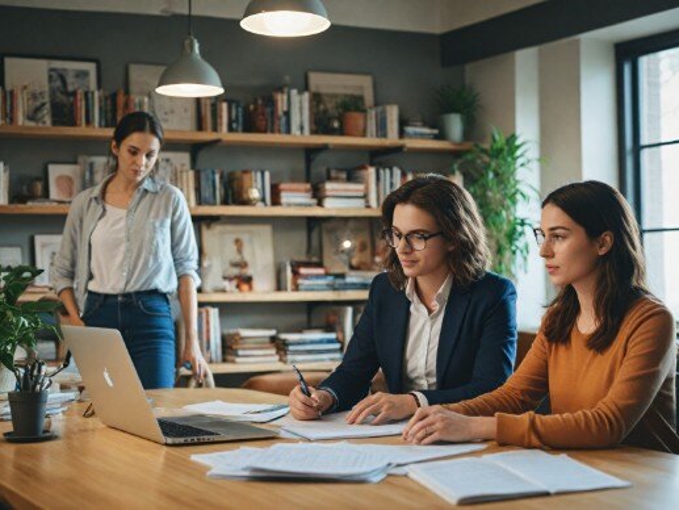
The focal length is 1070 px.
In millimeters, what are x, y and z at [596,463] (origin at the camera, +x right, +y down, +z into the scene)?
(451, 365, 1869)

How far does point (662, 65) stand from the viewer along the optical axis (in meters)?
5.68

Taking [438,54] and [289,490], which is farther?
[438,54]

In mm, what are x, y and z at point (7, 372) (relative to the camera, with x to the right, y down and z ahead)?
(-892, 316, 2896)

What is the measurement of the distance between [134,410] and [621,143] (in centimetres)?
422

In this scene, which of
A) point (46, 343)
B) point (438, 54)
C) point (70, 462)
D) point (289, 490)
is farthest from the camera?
point (438, 54)

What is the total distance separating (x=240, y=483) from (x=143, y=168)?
2.21m

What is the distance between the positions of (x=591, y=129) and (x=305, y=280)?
1765 mm

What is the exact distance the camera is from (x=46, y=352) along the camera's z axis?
528 centimetres

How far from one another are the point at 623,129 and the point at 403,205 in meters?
3.41

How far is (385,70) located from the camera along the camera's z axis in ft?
20.7

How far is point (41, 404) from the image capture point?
232 centimetres

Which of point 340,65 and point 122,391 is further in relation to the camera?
point 340,65

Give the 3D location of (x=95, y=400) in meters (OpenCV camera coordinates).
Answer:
(-0.57, 0.34, 2.50)

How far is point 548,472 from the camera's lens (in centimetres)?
174

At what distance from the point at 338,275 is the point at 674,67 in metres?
2.12

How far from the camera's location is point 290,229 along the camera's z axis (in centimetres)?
610

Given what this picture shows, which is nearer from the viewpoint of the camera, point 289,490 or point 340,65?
point 289,490

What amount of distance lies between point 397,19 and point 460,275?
12.7 feet

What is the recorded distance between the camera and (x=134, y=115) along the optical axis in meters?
3.77

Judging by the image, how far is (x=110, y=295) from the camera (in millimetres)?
3779

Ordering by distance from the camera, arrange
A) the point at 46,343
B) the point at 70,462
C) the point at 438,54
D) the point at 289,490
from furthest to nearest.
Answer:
the point at 438,54 → the point at 46,343 → the point at 70,462 → the point at 289,490

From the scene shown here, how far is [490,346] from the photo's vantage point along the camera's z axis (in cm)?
267
